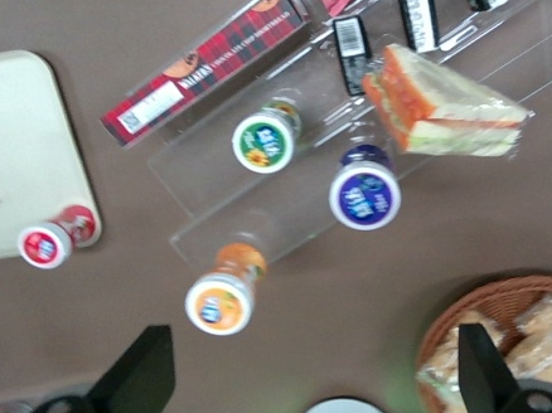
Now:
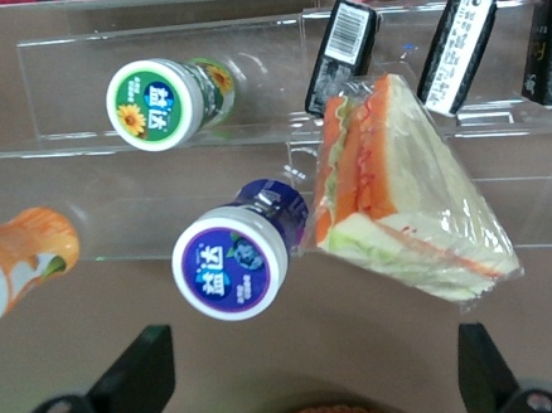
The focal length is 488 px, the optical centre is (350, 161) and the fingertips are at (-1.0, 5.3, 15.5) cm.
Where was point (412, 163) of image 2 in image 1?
[431, 83]
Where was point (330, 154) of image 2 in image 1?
[383, 106]
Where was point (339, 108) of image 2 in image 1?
[372, 81]
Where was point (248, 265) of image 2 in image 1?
[376, 188]
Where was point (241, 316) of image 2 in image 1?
[386, 221]
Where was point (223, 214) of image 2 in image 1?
[346, 169]
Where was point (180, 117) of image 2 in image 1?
[284, 140]
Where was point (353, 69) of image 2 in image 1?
[365, 55]
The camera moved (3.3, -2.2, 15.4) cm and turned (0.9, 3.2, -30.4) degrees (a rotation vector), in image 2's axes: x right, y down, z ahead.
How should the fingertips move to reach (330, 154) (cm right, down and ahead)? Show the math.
Same point in image 1: (383, 106)
Lens distortion: small
With the camera's turn undone = (383, 106) rotated by (-0.9, -3.2, 30.4) degrees = (378, 131)
Parallax in x = 378 − 330 = 48 px
Pixels from centre = 378 − 350 = 28 px
Depth = (focal length × move right − pixels from centre × move ahead) / parallax = (488 × 3.3 − 28 × 15.4) / 48 = (1610.4 − 431.2) / 48 = 1179.2 / 48 = 24.6 cm
Right of the camera = (x − centre x) × depth / focal length = (330 − 350) × 24.6 / 488 = -1.0 cm
Down from the camera = (y − centre y) × depth / focal length = (154 − 161) × 24.6 / 488 = -0.4 cm
From the fingertips = (right, down, depth) − fingertips = (-1.0, -0.4, 24.6) − (-1.0, 5.3, 15.5) = (0.0, -5.7, 9.1) cm
Is that point where the fingertips would close? no
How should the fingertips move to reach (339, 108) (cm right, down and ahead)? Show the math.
Same point in image 1: (372, 81)
Lens distortion: small
With the camera's turn undone = (372, 81) rotated by (-0.9, -3.2, 30.4) degrees = (381, 104)
Parallax in x = 381 − 339 = 42 px
Pixels from centre = 381 − 350 = 31 px
Depth = (focal length × move right − pixels from centre × move ahead) / parallax = (488 × 3.3 − 31 × 15.4) / 42 = (1610.4 − 477.4) / 42 = 1133 / 42 = 27.0 cm
Right of the camera = (x − centre x) × depth / focal length = (339 − 350) × 27.0 / 488 = -0.6 cm
Down from the camera = (y − centre y) × depth / focal length = (108 − 161) × 27.0 / 488 = -2.9 cm
From the fingertips = (right, down, depth) − fingertips = (-0.6, -2.9, 27.0) − (-1.0, 5.3, 15.5) = (0.4, -8.2, 11.5) cm
Is that point where the fingertips would close? no
